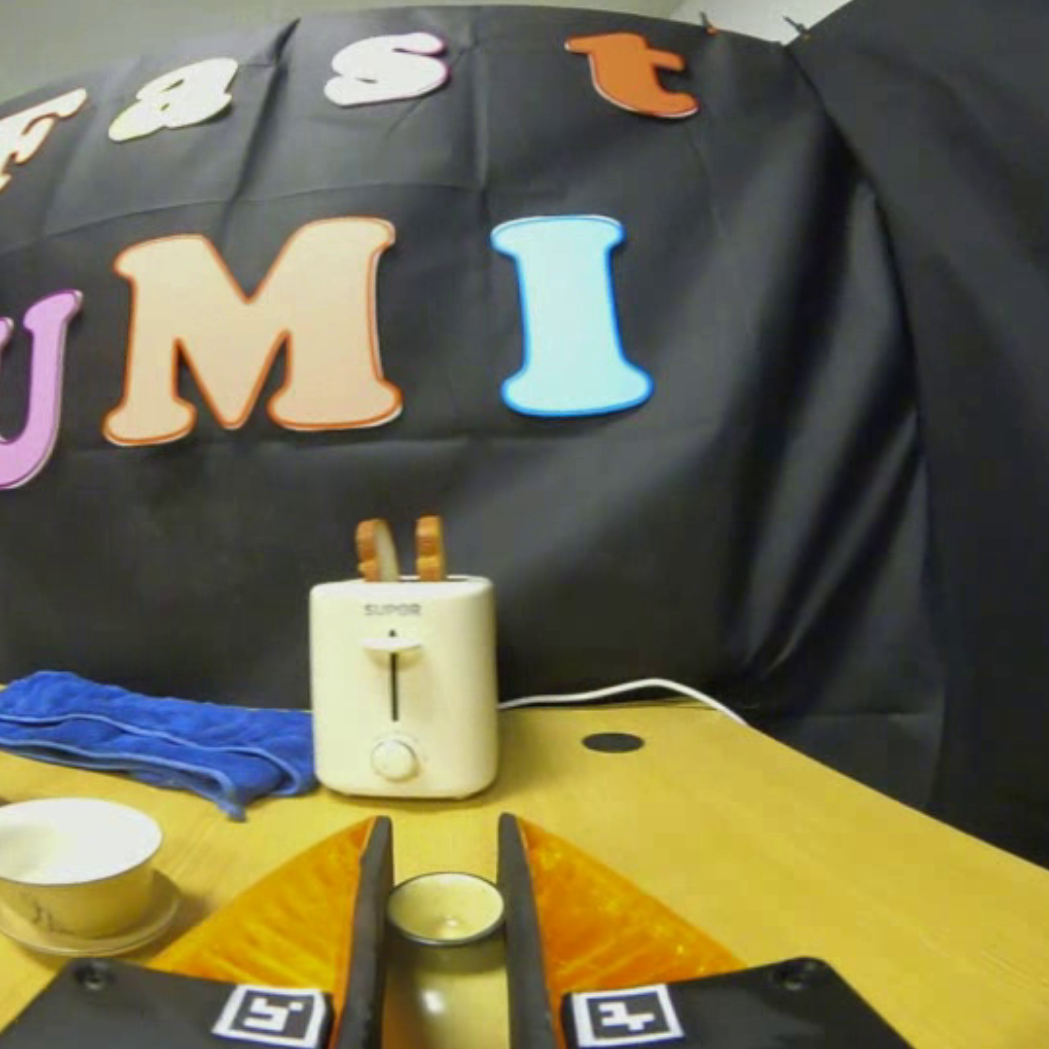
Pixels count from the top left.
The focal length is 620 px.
more distant: the coaster near (6,919) or the white toaster: the white toaster
distance between the white toaster near (403,631) and the coaster near (6,919): 31 cm
3D distance between the teacup near (57,851) and the blue towel near (230,754): 22 cm
width of the white toaster in scene: 13 cm
closer: the blue towel or the teacup near (57,851): the teacup
